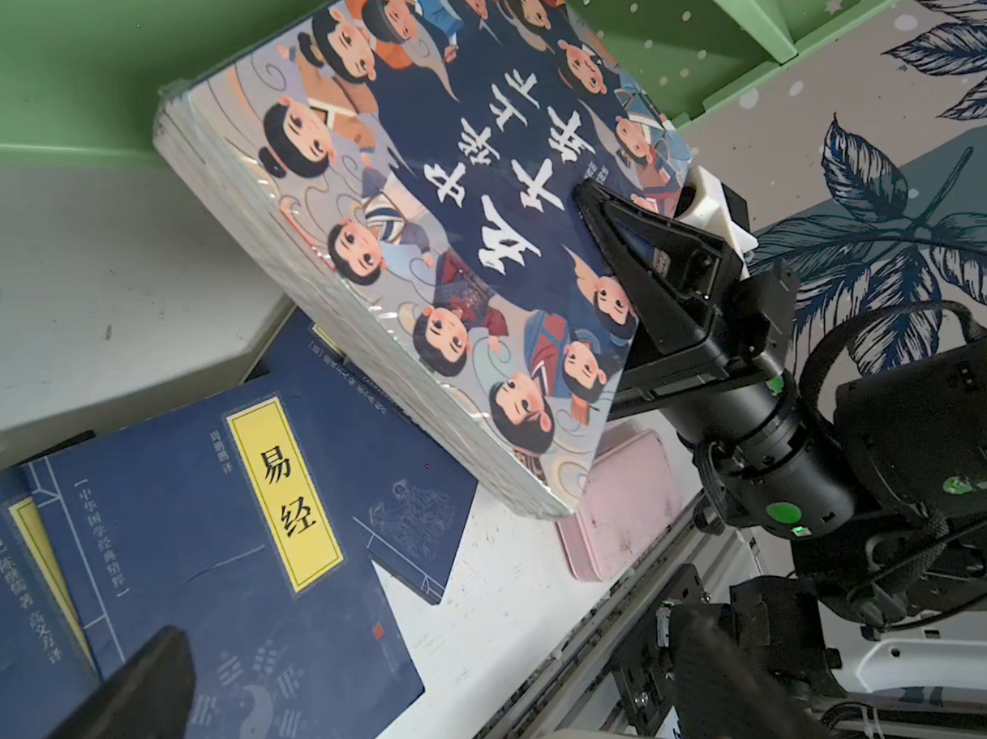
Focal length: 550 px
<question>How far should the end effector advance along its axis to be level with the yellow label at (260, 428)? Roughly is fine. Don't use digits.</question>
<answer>eighteen centimetres</answer>
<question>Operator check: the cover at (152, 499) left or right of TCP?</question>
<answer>left</answer>
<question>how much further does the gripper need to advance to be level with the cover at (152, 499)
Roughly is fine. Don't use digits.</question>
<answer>thirteen centimetres</answer>
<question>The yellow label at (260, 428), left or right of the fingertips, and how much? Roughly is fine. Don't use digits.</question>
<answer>nine centimetres left</answer>
